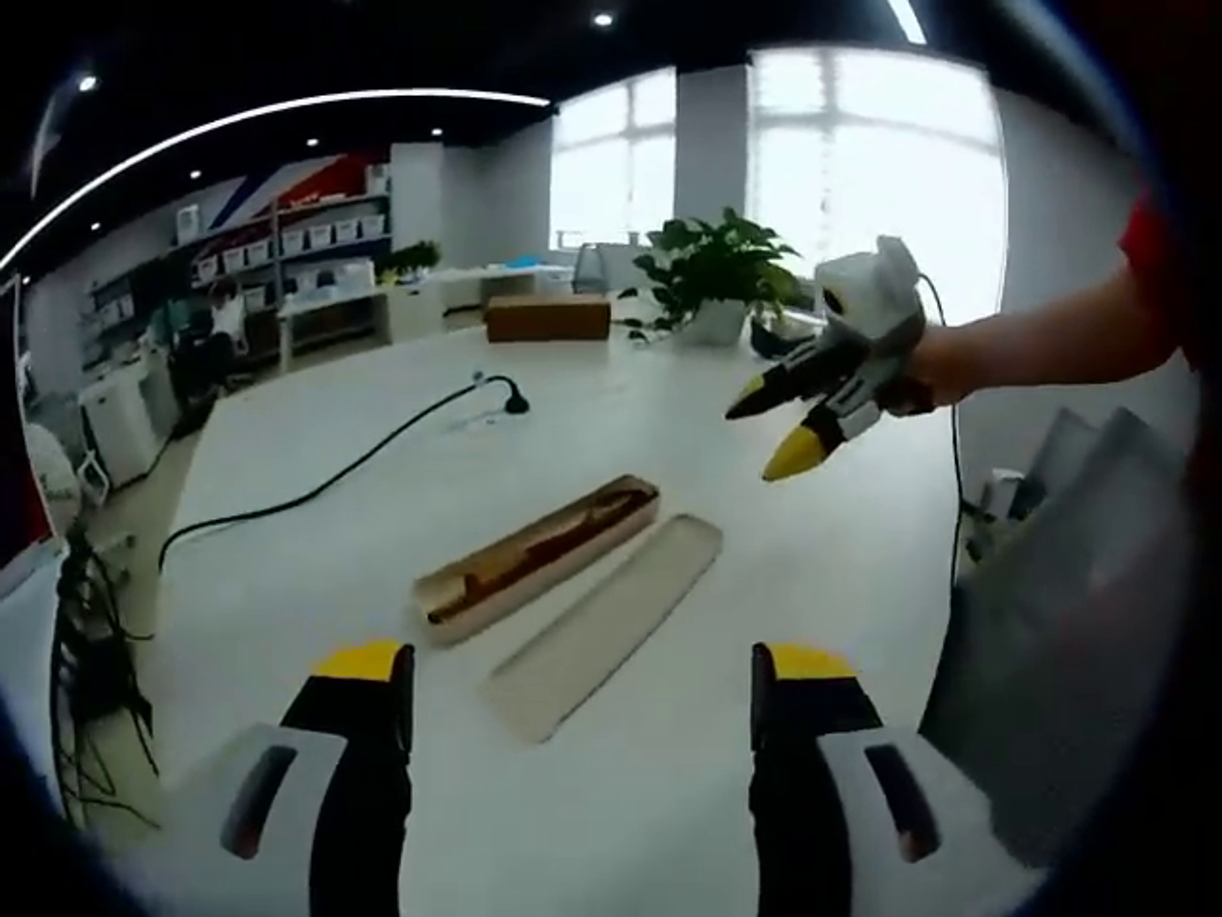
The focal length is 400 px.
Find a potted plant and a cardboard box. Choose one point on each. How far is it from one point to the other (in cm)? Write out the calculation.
Potted plant: at (715, 276), depth: about 89.6 cm
Cardboard box: at (537, 316), depth: about 91.4 cm
Difference in the image plane: about 44.9 cm
Depth difference = 91.4 - 89.6 = 1.8 cm
Total distance = sqrt(difference in the image plane^2 + depth difference^2) = sqrt(44.9^2 + 1.8^2) = 44.9 cm
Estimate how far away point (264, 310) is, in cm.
350.9
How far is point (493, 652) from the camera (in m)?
0.247
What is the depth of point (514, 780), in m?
0.171
